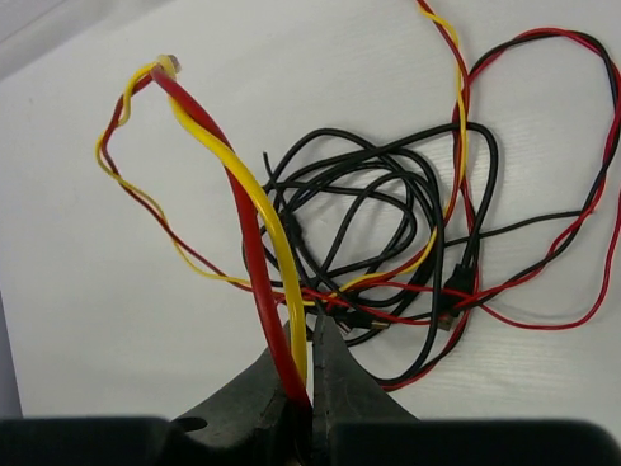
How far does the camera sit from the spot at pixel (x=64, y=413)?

61.3 cm.

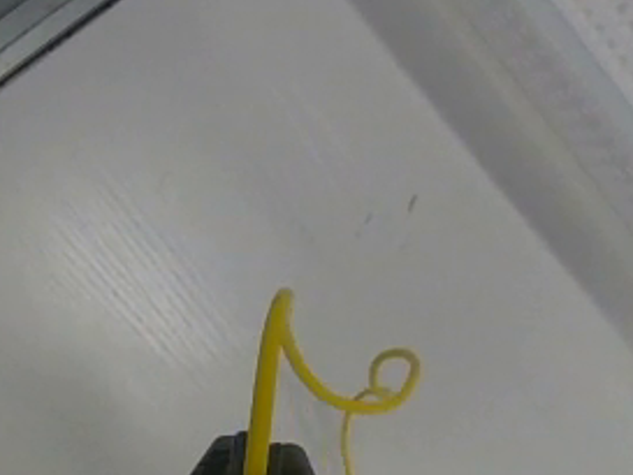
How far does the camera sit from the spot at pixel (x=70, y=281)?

38.5 cm.

